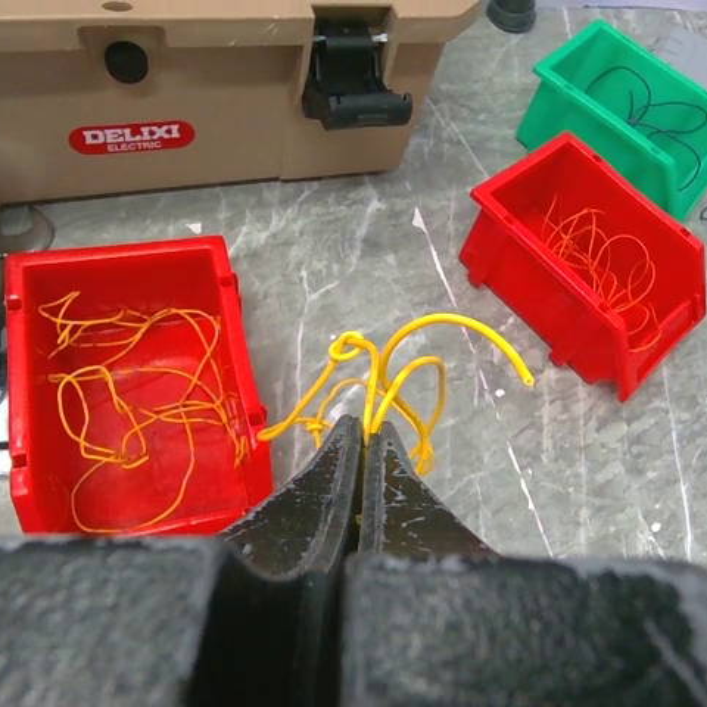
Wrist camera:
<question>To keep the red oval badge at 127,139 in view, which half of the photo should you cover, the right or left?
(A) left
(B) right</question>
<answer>(B) right</answer>
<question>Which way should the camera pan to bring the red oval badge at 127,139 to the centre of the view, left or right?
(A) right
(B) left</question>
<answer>(B) left</answer>
